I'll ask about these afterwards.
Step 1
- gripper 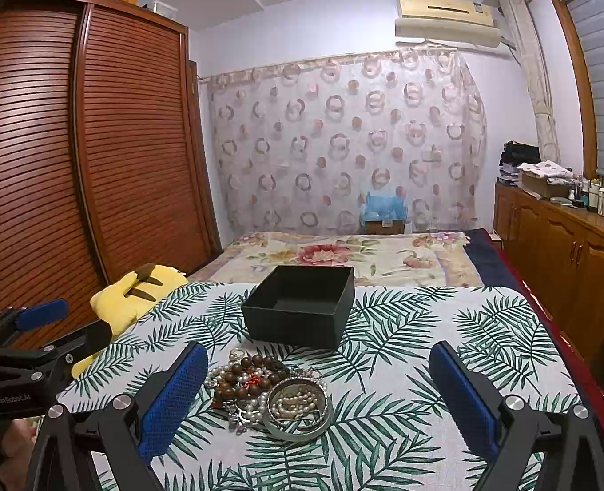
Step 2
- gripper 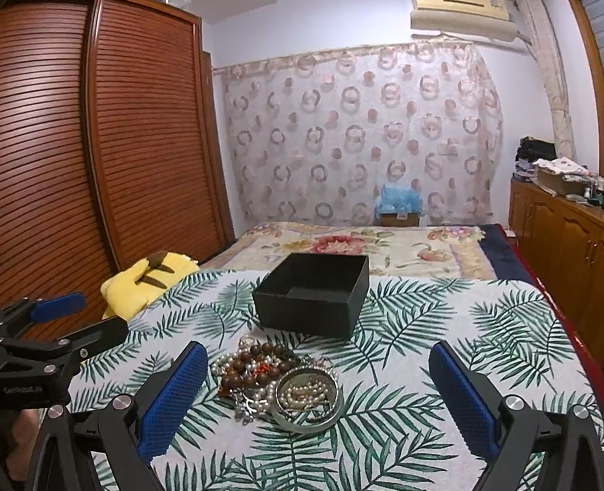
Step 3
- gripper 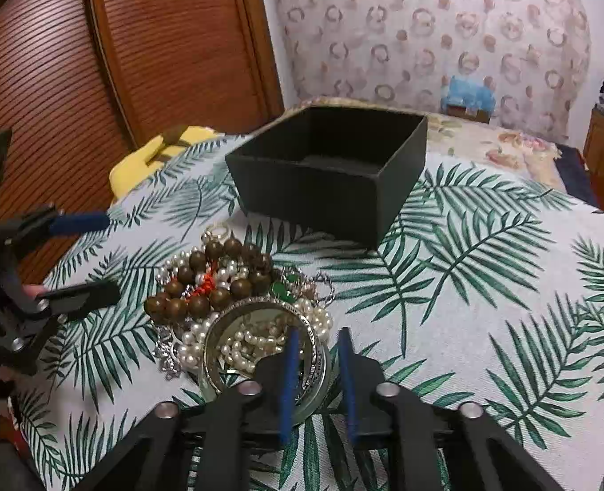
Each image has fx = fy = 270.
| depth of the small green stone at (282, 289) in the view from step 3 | 6.5 inches |
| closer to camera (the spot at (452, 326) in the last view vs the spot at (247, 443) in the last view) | the spot at (247, 443) in the last view |
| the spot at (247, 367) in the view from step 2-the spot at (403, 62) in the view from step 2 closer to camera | the spot at (247, 367) in the view from step 2 |
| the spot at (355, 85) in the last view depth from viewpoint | 72.3 inches |
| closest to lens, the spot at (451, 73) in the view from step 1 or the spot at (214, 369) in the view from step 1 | the spot at (214, 369) in the view from step 1 |
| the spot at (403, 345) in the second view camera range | 11.3 inches |
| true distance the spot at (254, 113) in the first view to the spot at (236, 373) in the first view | 89.5 inches |
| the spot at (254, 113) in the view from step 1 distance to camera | 84.1 inches |
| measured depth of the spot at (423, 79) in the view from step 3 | 61.3 inches |
